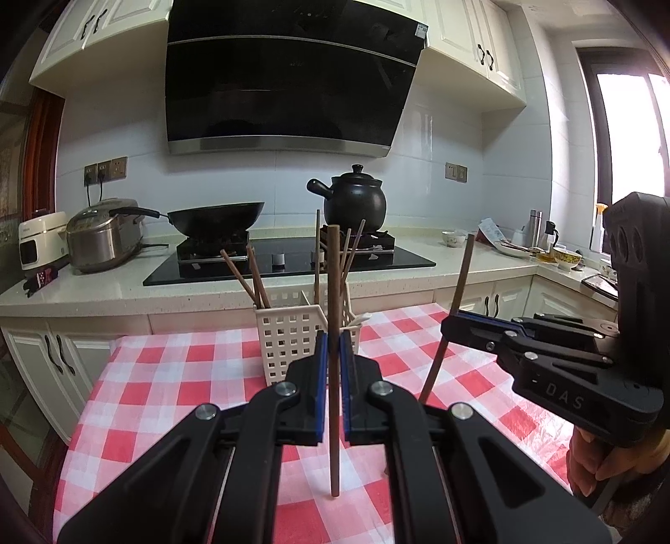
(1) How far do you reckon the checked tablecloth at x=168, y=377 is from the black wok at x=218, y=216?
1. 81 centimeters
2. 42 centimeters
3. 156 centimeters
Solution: 2.
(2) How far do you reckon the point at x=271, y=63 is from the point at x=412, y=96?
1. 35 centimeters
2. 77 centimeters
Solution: 2.
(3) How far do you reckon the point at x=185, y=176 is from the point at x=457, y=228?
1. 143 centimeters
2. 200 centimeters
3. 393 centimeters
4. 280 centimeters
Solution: 1.
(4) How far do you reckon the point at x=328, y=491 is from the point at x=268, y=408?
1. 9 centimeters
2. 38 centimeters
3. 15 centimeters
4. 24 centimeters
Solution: 4.
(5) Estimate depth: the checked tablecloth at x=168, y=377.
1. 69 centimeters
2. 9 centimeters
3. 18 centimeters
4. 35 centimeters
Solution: 4.
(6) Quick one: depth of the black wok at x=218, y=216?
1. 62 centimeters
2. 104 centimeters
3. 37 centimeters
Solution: 1.
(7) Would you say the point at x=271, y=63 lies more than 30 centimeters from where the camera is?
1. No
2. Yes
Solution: 2.
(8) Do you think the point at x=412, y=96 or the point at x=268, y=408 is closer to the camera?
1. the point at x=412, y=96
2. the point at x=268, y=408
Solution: 2.
